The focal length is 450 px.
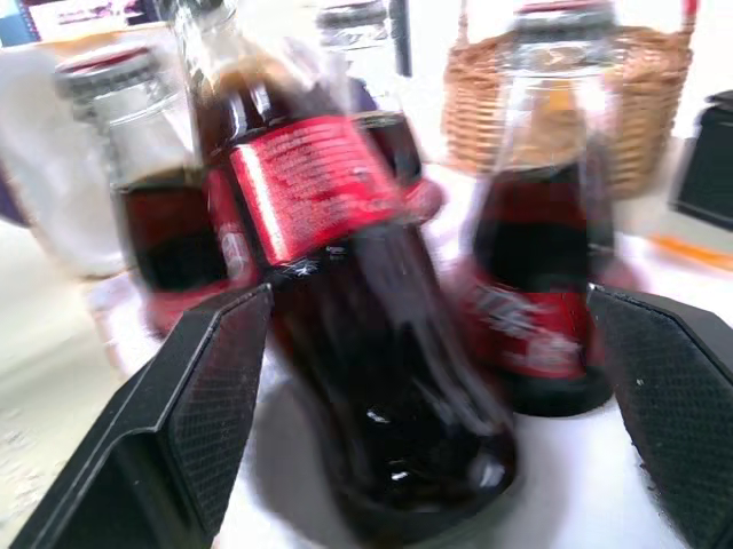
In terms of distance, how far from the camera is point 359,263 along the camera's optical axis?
111 mm

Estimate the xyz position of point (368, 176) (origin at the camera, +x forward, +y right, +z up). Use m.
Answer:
(0.122, 0.002, 0.026)

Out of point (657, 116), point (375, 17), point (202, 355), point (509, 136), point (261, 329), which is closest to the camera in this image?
point (202, 355)

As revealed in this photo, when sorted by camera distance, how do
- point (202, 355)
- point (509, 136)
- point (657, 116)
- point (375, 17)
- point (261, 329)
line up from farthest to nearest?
point (657, 116), point (375, 17), point (509, 136), point (261, 329), point (202, 355)

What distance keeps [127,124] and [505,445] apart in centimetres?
15.4

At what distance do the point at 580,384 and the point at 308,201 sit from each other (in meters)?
0.106

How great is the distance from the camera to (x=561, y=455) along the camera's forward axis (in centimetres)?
13.4

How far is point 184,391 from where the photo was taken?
6.2 cm

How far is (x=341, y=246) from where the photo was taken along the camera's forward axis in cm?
11.2

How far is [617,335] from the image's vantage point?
0.091 meters

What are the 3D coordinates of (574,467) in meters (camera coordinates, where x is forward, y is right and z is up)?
(0.131, 0.062, -0.057)

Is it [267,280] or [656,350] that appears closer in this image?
[656,350]

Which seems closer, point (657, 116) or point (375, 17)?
point (375, 17)

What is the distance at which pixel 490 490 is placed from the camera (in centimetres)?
11.4

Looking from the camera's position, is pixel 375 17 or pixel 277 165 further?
pixel 375 17

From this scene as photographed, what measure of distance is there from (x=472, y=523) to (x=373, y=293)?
0.207 ft

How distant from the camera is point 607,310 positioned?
0.095 m

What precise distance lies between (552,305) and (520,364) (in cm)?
2.3

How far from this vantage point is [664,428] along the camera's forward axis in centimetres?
7.5

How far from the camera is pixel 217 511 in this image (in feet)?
0.231

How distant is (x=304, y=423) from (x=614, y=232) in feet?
0.403

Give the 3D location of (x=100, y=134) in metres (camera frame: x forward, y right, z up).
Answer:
(0.152, -0.089, 0.048)

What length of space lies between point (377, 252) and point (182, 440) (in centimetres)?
6.6
